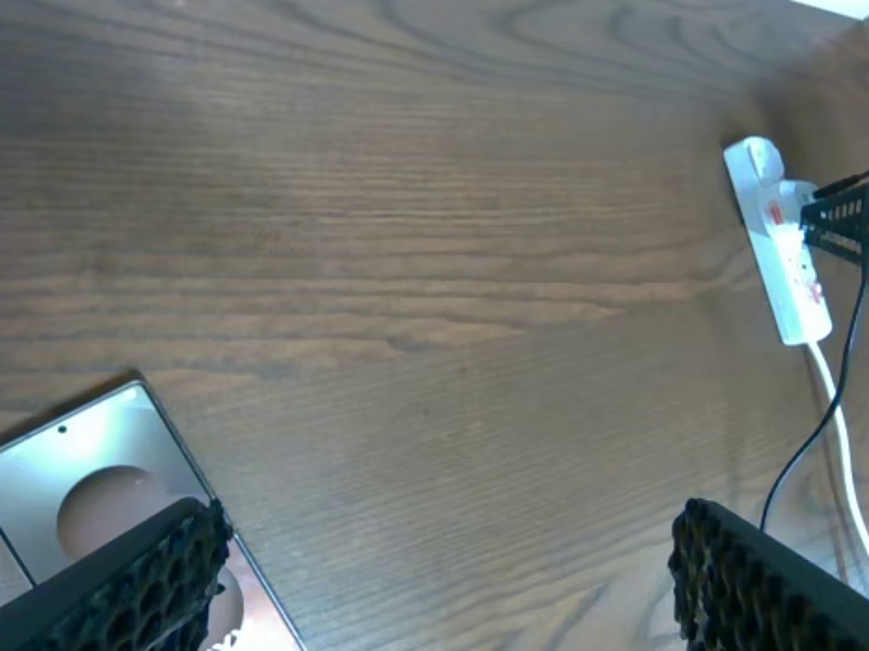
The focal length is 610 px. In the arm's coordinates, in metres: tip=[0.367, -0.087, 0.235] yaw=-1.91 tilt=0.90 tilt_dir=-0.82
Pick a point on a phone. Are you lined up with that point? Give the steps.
Phone: pixel (77, 480)
Going straight down, the gripper lands at: (196, 516)
Offset right in the picture ≈ -0.054 m
Offset up in the picture ≈ 0.015 m
Picture right, in the arm's axes = (cos(yaw), sin(yaw)) = (cos(-1.91), sin(-1.91)) = (-0.333, -0.943)
Picture up, in the arm's axes = (-sin(yaw), cos(yaw)) = (0.943, -0.333)
Move = offset right * picture right + offset up * picture up = -0.054 * (-0.333, -0.943) + 0.015 * (0.943, -0.333) = (0.032, 0.046) m
Goal = tip + move = (0.367, -0.087) + (0.032, 0.046) = (0.399, -0.041) m
Distance to move = sqrt(0.032^2 + 0.046^2) = 0.056 m
Lined up (within 0.02 m)? 0.056 >= 0.02, so no
